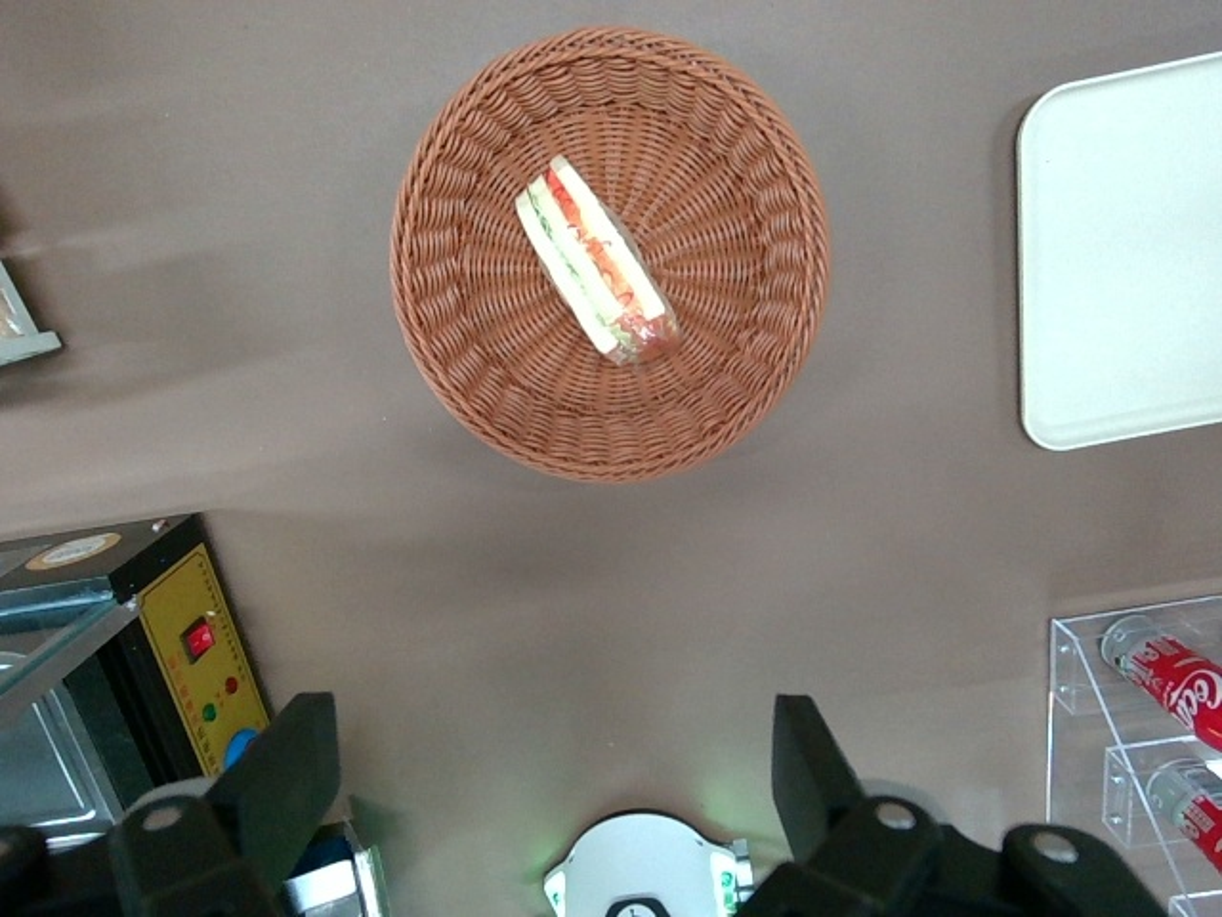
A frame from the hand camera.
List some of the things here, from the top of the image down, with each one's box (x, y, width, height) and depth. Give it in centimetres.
- brown wicker basket: [391, 29, 438, 452], 51.5 cm
- white tray: [1018, 53, 204, 396], 52.5 cm
- wrapped sandwich: [516, 157, 164, 208], 44.6 cm
- black and yellow machine: [0, 514, 269, 332], 50.6 cm
- clear acrylic rack: [1046, 596, 176, 321], 67.8 cm
- red cola bottle: [1102, 615, 120, 136], 56.5 cm

